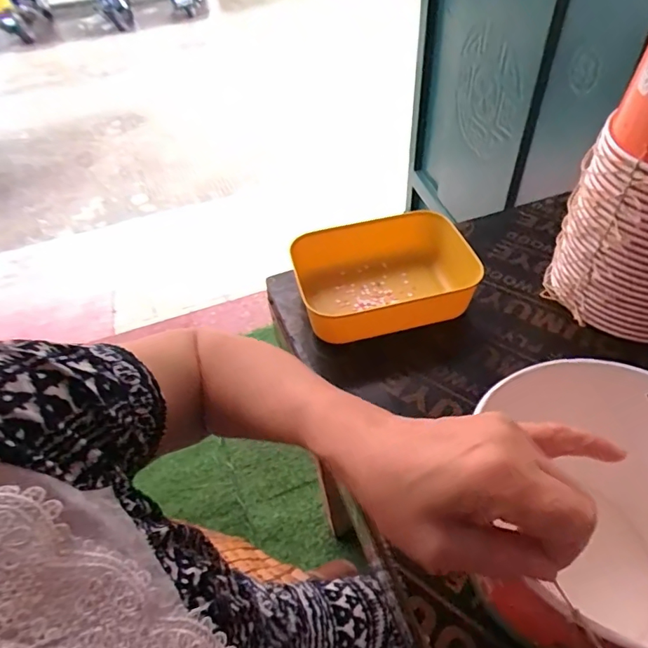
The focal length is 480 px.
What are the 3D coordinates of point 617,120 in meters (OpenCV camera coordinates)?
(0.258, -0.179, 0.425)

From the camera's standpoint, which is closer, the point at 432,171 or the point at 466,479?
the point at 466,479

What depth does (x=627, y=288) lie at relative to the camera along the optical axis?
46.0 cm

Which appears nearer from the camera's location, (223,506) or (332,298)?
(332,298)

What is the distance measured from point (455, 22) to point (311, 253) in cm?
78.8

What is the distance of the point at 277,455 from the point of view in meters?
1.30

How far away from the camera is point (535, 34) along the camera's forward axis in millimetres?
828

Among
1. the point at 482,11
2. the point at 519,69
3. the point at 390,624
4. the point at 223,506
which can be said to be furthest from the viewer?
the point at 223,506

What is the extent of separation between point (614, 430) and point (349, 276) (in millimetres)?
334

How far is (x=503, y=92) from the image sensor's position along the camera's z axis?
914 mm

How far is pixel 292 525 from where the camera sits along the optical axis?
3.778 feet

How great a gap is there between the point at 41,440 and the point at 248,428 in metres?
0.14

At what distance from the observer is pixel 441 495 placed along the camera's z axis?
21.1cm

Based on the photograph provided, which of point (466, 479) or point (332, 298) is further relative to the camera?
point (332, 298)

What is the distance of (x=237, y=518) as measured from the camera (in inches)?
46.16

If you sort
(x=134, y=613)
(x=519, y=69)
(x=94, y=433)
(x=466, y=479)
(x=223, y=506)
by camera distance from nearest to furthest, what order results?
(x=466, y=479) → (x=134, y=613) → (x=94, y=433) → (x=519, y=69) → (x=223, y=506)

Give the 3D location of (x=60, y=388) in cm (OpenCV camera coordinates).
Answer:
(-14.8, 3.6, 27.1)

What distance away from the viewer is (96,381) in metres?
0.29

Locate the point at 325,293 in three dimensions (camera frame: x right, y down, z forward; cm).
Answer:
(0.2, -3.6, 57.0)

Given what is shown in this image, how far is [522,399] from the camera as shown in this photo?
12.54 inches

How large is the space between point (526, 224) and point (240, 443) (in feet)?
3.18

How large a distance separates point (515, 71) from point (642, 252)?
0.59m

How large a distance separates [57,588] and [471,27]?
114.1 centimetres
